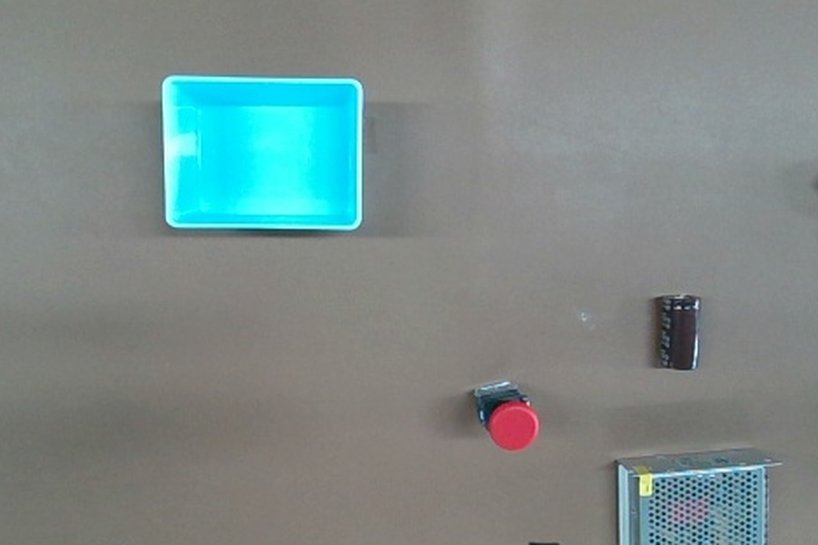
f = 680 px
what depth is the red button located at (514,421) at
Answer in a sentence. In this image, the depth of the red button located at (514,421) is roughly 52.0 centimeters.
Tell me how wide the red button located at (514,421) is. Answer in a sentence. Side to side, the width of the red button located at (514,421) is about 3.8 centimeters.
